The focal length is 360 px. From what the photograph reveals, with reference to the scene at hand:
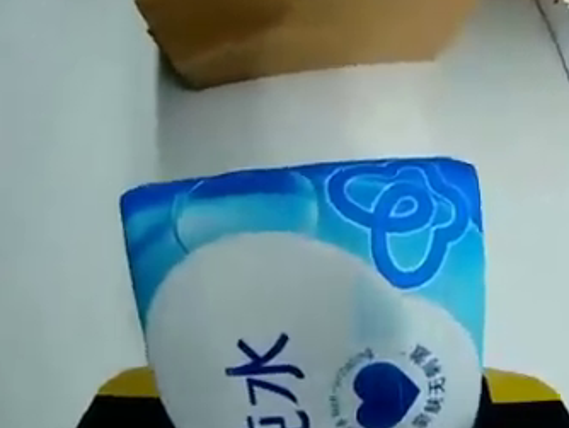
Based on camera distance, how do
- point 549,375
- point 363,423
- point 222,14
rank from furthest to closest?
point 549,375 → point 222,14 → point 363,423

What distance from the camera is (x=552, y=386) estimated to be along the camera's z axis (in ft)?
0.557

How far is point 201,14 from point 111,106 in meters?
0.110

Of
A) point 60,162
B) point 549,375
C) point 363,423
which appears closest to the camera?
point 363,423

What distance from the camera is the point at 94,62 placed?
220 millimetres

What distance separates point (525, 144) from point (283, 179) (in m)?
0.193

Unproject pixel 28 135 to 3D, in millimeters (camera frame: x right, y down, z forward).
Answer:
(-199, -59, 219)

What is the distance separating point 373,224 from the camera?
77 millimetres

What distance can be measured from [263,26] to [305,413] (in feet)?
0.518

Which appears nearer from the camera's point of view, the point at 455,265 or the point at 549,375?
the point at 455,265

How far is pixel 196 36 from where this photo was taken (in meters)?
0.155

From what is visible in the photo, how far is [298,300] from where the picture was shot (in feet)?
0.234

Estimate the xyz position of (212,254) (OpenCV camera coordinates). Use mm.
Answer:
(-15, 9, 74)

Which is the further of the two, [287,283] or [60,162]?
[60,162]

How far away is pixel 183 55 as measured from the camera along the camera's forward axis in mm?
168

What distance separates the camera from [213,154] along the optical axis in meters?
0.204

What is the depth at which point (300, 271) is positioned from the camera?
72 millimetres

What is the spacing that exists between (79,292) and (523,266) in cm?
28.0

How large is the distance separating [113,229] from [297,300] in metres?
0.172

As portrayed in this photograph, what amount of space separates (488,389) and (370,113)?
163 mm

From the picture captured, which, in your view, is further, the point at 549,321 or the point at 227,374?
the point at 549,321

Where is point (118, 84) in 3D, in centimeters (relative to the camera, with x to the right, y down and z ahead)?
(-11.5, -8.7, 21.5)

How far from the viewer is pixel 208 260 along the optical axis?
0.074m
